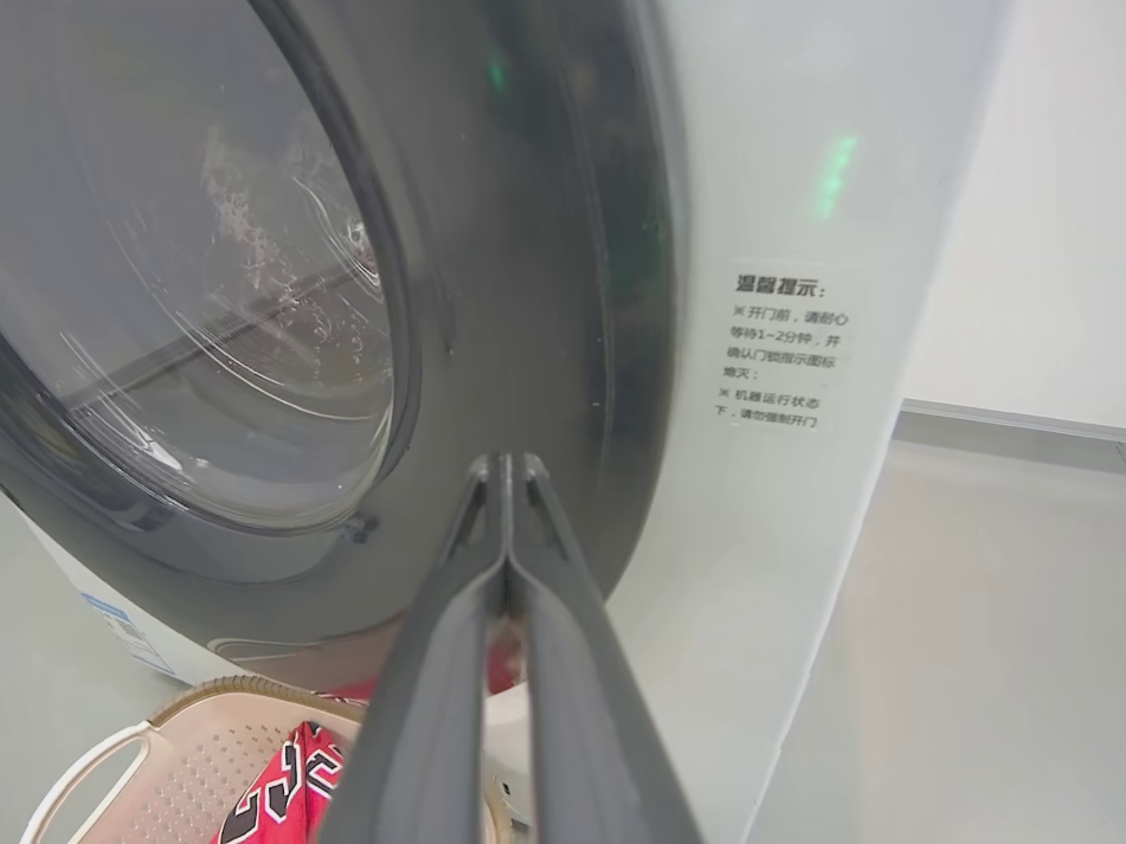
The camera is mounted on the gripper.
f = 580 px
Look at the white label. Is the washing machine @ (59, 155) closer to the camera than that, or farther?
farther
Is the basket @ (206, 741) a place that the white label reaches by moving closer to the camera or farther from the camera?
farther
To get to the washing machine @ (59, 155) in this view, which way must the white label slide, left or right?
left
Starting from the washing machine @ (59, 155), which way in the image do you go to reach the basket @ (206, 741): up or down?
down
From the camera's view, compared with the white label, is the basket @ (206, 741) right or left?
left
